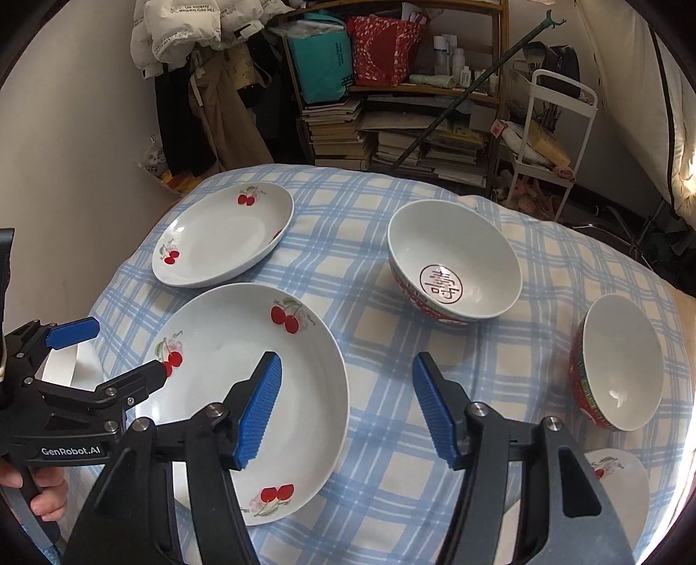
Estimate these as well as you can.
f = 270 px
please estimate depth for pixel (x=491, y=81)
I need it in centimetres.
~54.1 cm
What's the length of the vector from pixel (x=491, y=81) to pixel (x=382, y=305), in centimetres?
~82.8 cm
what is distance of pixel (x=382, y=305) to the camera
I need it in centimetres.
~21.6 cm
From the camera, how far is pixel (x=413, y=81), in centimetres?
~64.0 cm
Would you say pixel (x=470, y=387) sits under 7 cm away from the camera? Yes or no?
No
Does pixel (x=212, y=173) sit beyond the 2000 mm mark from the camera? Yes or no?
No
